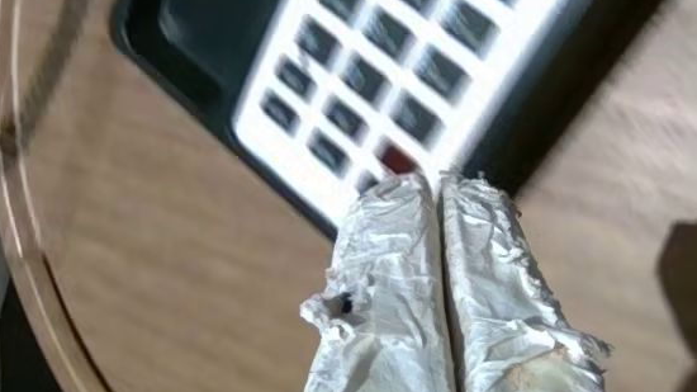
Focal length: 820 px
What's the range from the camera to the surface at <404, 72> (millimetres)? In camera coordinates, the surface at <404, 72> has a depth of 226 millimetres.
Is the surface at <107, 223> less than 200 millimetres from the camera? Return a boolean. False
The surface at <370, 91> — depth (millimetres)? Looking through the camera, the surface at <370, 91> is about 235 millimetres away.
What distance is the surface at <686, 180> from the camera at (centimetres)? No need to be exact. The distance between the lens and the surface at <686, 180> is 23 centimetres.
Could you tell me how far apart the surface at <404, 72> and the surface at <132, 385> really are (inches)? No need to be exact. The straight-line distance between the surface at <404, 72> and the surface at <132, 385> is 7 inches.
